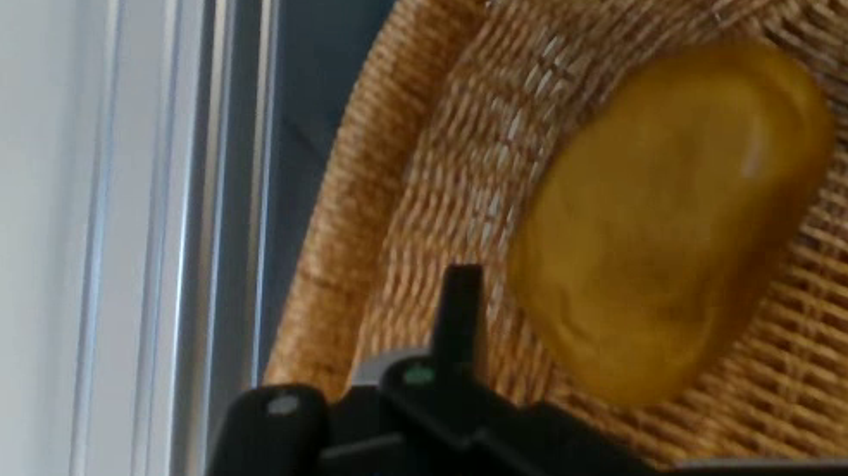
Question: What's the grasp width for the potato (meters)? A rough figure will do. Digits only.
Answer: 0.06

Question: What is the true length of the potato, not its size in pixels (meters)? A rough figure will do. Digits only.
Answer: 0.09

